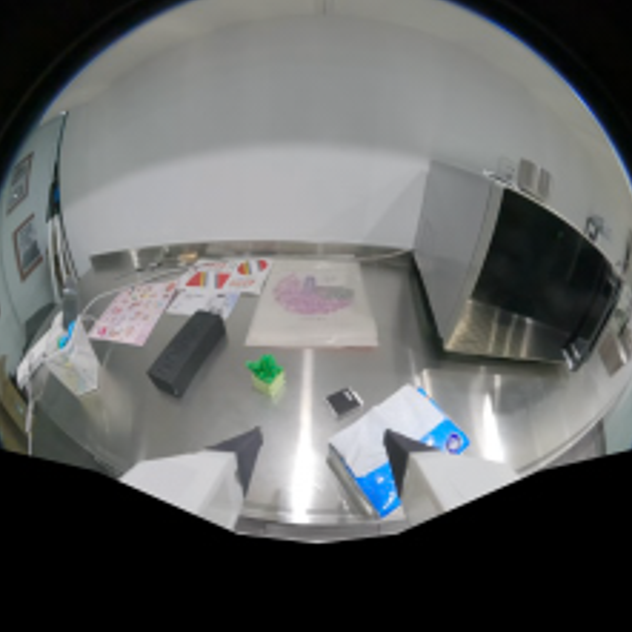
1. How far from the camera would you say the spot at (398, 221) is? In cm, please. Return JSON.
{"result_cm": 59.2}
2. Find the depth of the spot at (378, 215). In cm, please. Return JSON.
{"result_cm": 58.6}
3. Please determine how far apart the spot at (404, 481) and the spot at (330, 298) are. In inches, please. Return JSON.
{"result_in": 17.1}
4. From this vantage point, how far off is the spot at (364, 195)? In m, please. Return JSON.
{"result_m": 0.555}
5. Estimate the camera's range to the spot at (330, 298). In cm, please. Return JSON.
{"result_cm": 50.9}
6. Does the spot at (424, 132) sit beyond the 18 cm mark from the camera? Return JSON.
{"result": true}
